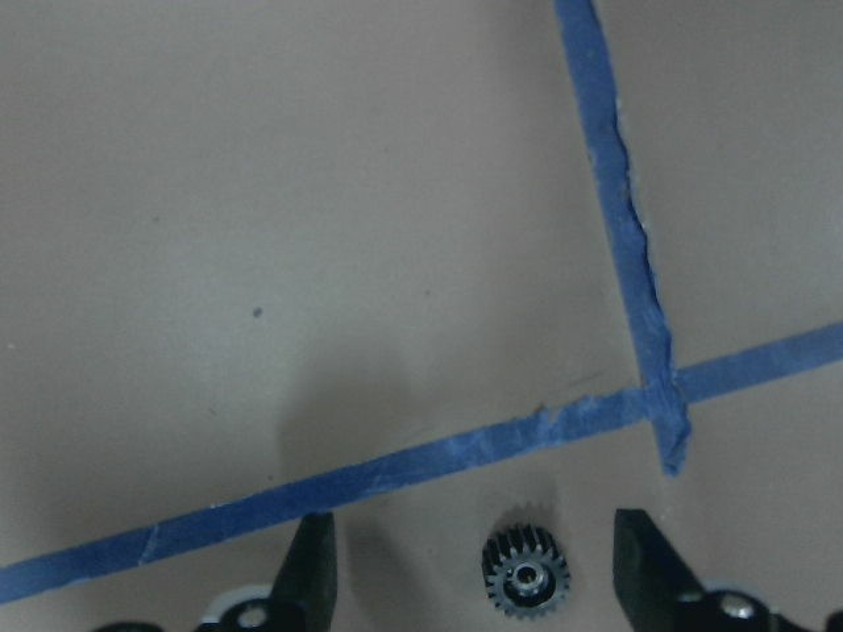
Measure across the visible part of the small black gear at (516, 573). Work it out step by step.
True size ≈ 2.1 cm
Endpoints: (486, 584), (564, 558)
Apparent size = √((564 − 486)² + (584 − 558)²) = 82 px
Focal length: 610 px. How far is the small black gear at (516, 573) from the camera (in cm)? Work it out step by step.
Distance from the camera = focal length × true size / apparent size = 610 × 2.1 / 82 = 15.6 cm
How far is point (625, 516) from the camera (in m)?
0.147
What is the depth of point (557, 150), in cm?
14.8
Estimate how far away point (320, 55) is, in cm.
14.3
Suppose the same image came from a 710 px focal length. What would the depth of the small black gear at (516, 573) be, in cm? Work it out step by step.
Distance from the camera = focal length × true size / apparent size = 710 × 2.1 / 82 = 18.2 cm
